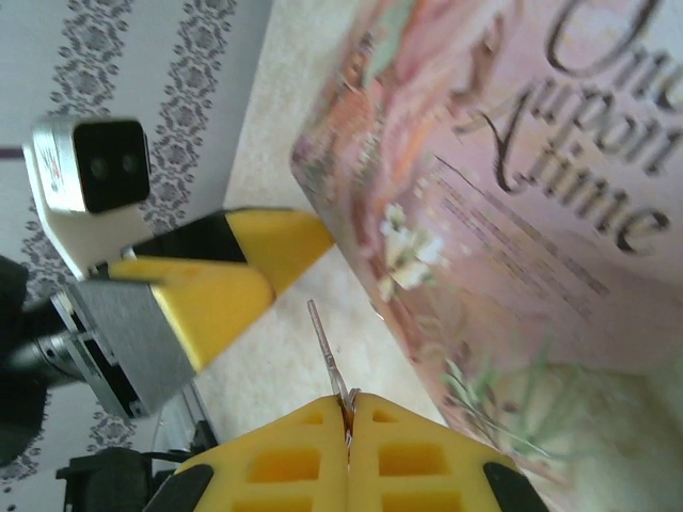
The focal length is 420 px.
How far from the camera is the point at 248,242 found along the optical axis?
0.24m

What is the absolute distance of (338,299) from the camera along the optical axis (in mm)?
334

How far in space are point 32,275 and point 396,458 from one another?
0.69 meters

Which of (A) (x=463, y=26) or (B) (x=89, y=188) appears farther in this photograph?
(B) (x=89, y=188)

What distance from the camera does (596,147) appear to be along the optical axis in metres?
0.10

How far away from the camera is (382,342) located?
28.2 cm

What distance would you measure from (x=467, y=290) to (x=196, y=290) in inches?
3.55

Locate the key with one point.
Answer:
(328,353)

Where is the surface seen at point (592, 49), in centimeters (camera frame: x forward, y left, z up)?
(10.5, -6.4, 5.4)

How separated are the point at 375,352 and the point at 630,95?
0.22m

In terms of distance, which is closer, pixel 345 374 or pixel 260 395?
pixel 345 374

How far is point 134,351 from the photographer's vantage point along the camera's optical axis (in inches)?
6.00

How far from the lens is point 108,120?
191mm

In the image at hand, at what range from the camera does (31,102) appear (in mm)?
547

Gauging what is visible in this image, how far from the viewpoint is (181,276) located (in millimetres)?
150

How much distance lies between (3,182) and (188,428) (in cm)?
41.5

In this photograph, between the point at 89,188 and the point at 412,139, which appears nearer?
the point at 412,139

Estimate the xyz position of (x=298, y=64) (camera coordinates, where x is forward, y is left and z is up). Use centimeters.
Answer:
(48.2, 5.0, 22.6)
